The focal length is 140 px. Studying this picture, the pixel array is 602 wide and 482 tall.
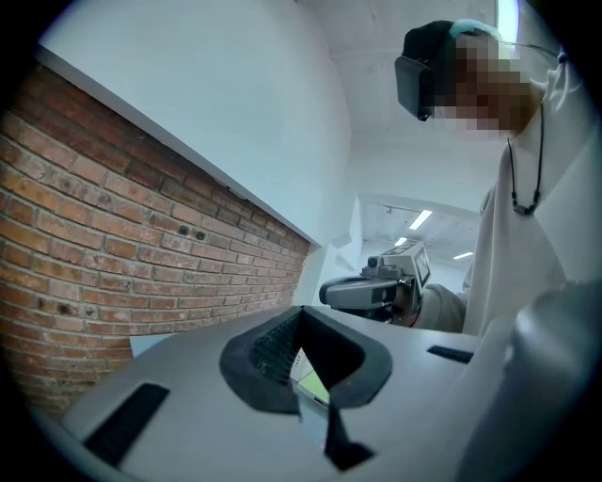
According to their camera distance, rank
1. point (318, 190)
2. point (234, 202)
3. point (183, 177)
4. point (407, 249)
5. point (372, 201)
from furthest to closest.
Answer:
point (372, 201) → point (318, 190) → point (234, 202) → point (183, 177) → point (407, 249)

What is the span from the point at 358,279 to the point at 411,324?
12.4 centimetres

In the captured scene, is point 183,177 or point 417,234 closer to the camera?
point 183,177

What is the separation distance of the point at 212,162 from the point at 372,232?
6145 millimetres

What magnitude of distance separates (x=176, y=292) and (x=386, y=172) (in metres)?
2.072

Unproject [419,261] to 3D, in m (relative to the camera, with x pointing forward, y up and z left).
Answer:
(0.182, -0.037, -0.185)

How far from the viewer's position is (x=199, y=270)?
1.716ft

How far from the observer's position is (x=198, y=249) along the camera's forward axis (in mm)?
505

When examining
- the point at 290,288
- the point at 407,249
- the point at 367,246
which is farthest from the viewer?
the point at 367,246

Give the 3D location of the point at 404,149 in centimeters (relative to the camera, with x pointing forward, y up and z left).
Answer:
(141.7, 114.1, -133.5)

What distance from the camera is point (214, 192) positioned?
0.523 m

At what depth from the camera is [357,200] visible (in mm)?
1607

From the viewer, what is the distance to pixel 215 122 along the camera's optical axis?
12.90 inches

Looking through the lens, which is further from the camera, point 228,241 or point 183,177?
point 228,241

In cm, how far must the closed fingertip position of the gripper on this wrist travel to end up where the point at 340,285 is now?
6.0

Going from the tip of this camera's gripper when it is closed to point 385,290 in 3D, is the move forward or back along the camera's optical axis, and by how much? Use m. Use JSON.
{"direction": "forward", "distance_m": 0.056}

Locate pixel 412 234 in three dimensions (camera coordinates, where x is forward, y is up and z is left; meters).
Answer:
(4.680, 0.106, -4.294)

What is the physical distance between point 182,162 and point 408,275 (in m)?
0.686

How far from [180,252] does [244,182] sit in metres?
0.363

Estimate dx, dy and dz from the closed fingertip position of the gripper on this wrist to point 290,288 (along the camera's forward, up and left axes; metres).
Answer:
(1.174, -0.424, 0.112)

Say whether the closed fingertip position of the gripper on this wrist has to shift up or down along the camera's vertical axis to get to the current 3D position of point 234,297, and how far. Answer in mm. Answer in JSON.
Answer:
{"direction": "down", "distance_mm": 284}

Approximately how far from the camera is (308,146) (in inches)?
32.16

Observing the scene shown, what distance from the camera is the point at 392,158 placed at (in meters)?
1.461

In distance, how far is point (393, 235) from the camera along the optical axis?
17.426 ft

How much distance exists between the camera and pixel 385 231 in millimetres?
5171

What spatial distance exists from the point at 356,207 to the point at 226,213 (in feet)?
4.604
